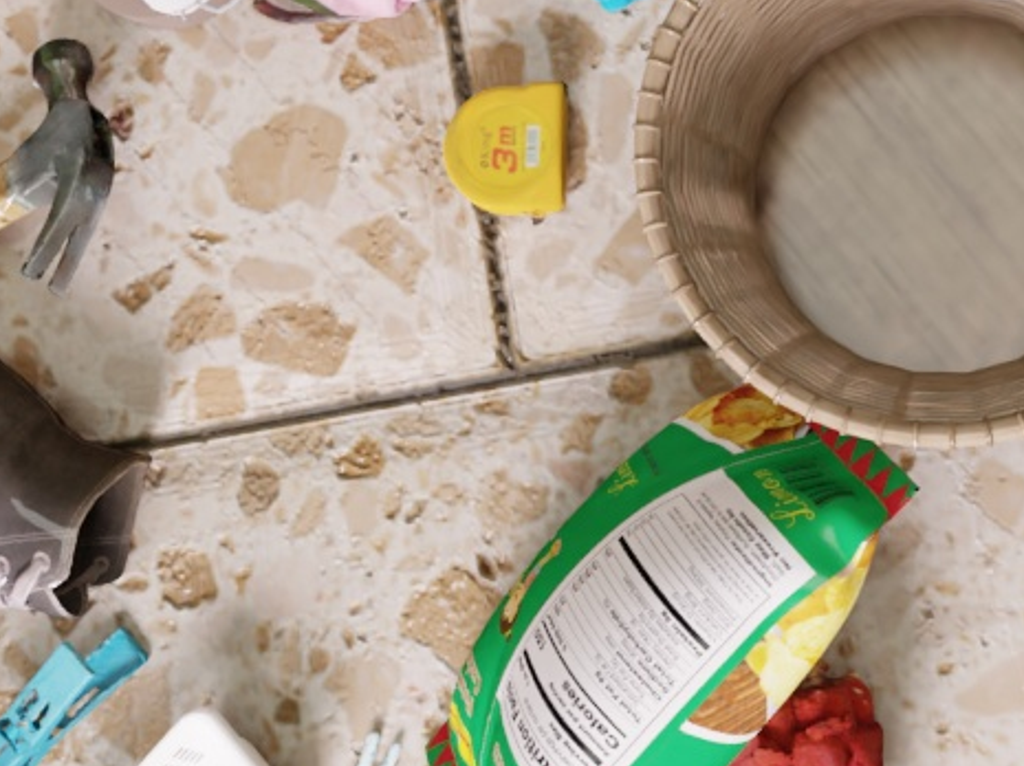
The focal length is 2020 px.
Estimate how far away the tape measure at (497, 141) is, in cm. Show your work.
Opposite edges: (506, 86), (506, 217)
True size ≈ 6.3 cm
Size in the image = 217 − 86 = 131 px
Distance from the camera = focal length × true size ÷ size in the image = 2020 × 6.3 ÷ 131 = 97.1 cm
